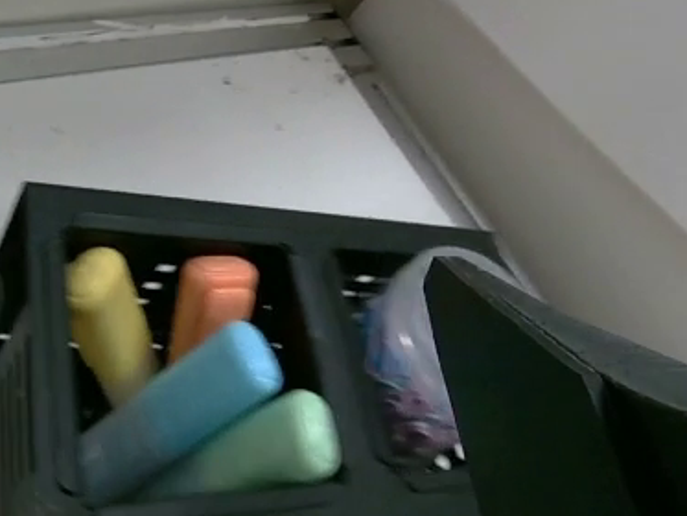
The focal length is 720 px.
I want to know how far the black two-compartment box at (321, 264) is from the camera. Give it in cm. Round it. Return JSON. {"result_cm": 24}
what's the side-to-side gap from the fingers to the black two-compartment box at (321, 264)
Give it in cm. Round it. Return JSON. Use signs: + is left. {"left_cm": -3}
